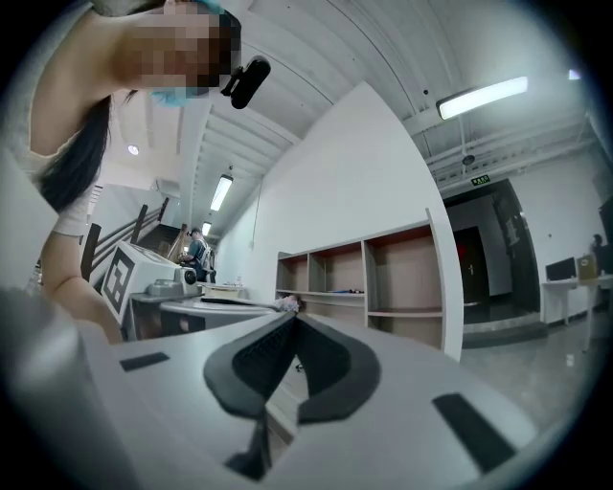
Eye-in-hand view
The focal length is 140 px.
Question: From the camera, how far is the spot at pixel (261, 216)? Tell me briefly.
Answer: Around 1.881 m.

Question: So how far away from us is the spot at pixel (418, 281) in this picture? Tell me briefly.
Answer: Somewhere near 0.459 m.

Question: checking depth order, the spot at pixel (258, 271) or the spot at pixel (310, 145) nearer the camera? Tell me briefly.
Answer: The spot at pixel (310, 145) is nearer the lens.

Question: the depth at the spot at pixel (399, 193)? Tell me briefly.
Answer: Somewhere near 0.595 m.

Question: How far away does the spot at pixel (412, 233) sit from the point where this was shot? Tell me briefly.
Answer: It's roughly 0.443 m from the lens.

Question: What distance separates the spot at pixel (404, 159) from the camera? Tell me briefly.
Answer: 0.591 m.

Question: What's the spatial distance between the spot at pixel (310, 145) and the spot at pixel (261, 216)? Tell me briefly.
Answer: Roughly 1.072 m in a straight line.

